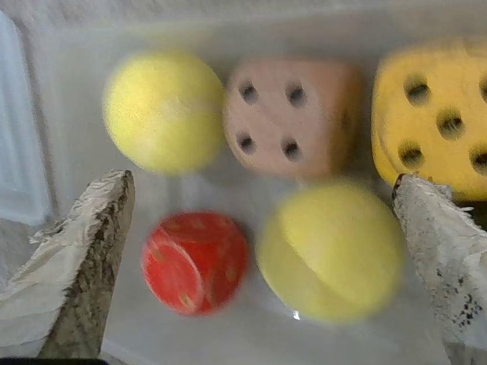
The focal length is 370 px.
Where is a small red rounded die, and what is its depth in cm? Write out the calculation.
Position in the image: (194, 263)
Edge pixels: (141, 264), (247, 264)
Apparent size = 247 - 141 = 106 px
Physical size ≈ 6.4 cm
Depth = focal length × physical size / apparent size = 370 × 6.4 / 106 = 22.3 cm
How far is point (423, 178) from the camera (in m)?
0.13
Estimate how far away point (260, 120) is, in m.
0.17
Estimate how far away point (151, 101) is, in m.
0.18
